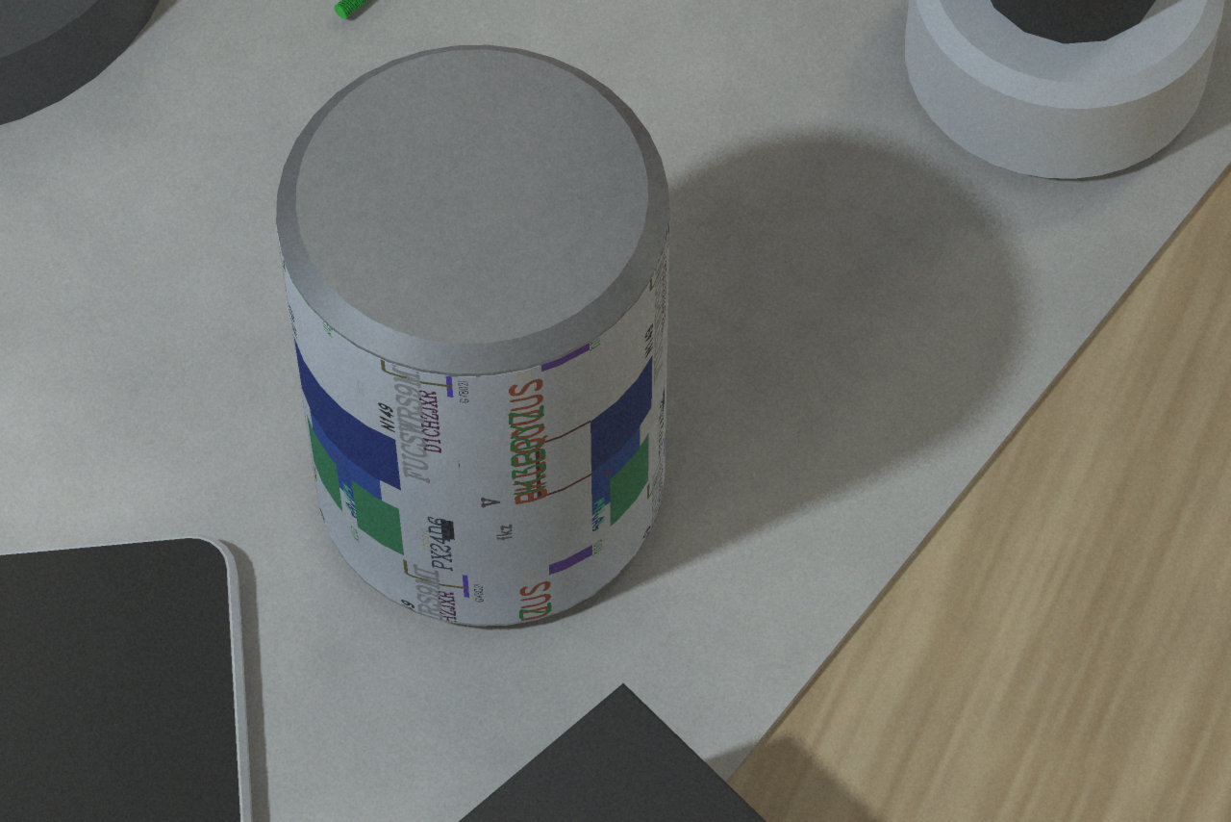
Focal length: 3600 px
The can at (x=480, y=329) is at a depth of 0.658 meters.
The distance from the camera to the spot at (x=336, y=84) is 0.820 meters.
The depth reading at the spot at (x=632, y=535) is 0.744 meters.
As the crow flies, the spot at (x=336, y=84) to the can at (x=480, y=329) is 0.177 meters.
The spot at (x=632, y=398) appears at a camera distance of 0.696 meters.
